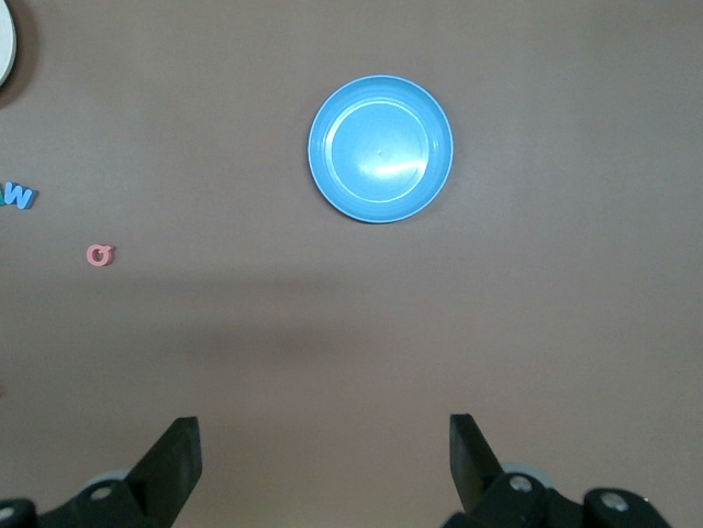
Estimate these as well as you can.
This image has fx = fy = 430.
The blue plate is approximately twenty centimetres in width.
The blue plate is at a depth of fifty-nine centimetres.
